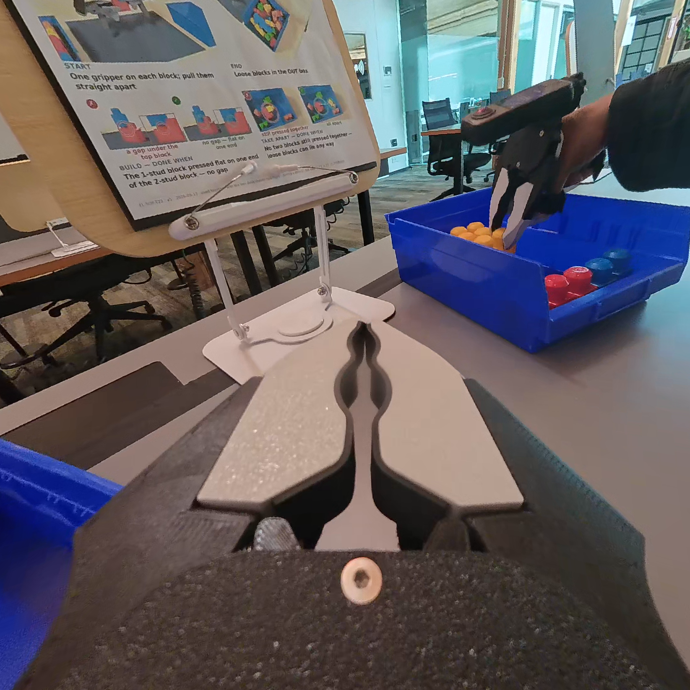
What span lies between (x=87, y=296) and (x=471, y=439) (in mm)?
2395

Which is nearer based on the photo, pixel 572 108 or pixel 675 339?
pixel 675 339

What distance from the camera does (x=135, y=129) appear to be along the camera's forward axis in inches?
11.46

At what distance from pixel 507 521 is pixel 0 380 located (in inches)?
81.41

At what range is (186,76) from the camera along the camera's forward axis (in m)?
0.310

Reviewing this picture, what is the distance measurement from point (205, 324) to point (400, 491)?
0.511 m

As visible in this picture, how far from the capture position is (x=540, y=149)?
36.7 cm

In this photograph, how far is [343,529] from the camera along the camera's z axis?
224mm

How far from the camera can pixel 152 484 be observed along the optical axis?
6.8 cm

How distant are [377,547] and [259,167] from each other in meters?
0.350

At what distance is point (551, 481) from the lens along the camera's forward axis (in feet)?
0.213

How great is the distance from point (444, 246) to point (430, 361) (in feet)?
1.076

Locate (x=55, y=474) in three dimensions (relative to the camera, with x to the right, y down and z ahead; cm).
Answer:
(-14.0, 6.3, 17.5)

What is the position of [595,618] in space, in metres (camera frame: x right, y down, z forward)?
(0.034, 0.037, 0.043)

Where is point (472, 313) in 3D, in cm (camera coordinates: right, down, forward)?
(15.5, -3.7, 39.6)

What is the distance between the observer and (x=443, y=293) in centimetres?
44.0

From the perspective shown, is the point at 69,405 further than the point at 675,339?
Yes

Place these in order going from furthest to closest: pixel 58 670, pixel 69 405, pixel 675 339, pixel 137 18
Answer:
pixel 69 405, pixel 675 339, pixel 137 18, pixel 58 670

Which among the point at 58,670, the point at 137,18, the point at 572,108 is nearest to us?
the point at 58,670

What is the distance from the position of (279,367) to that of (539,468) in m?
0.070

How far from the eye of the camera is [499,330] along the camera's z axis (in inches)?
14.32

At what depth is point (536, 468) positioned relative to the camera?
0.067 meters
